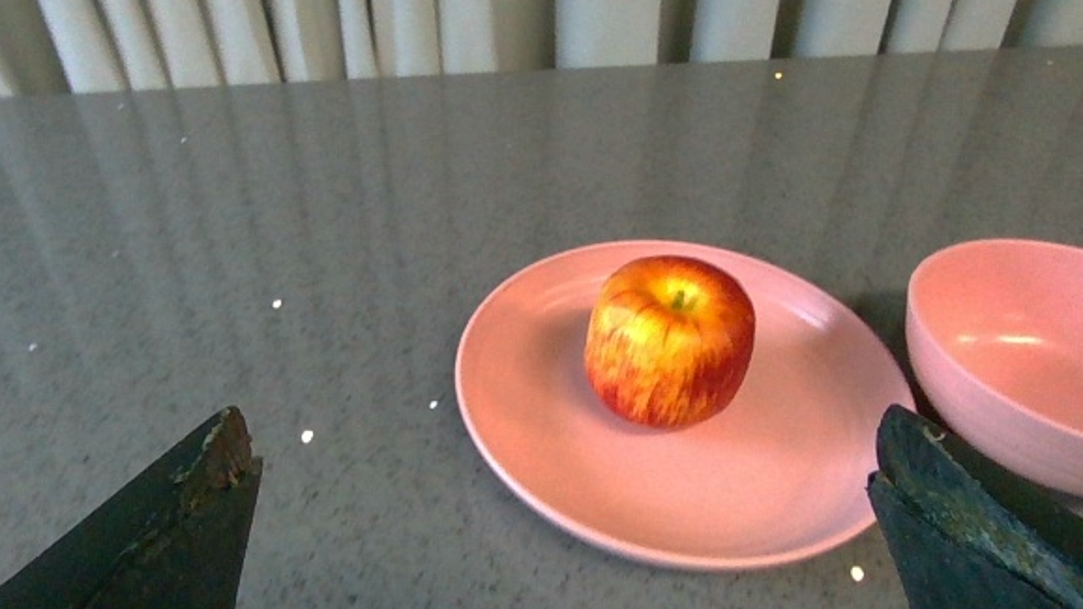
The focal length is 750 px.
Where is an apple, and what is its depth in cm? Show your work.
Pixel: (669, 338)
Edge pixels: (648, 426), (690, 258)
Apparent span = √((690 - 648)² + (426 - 258)²) = 173 px
Physical span ≈ 7.3 cm
Distance from the camera = focal length × physical span / apparent span = 750 × 7.3 / 173 = 31.6 cm
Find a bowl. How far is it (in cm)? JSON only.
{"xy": [1005, 353], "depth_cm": 35.9}
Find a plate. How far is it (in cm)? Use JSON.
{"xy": [727, 495], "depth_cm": 30.1}
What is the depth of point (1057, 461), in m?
0.266
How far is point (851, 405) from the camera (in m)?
0.328
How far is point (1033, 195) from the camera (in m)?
0.492
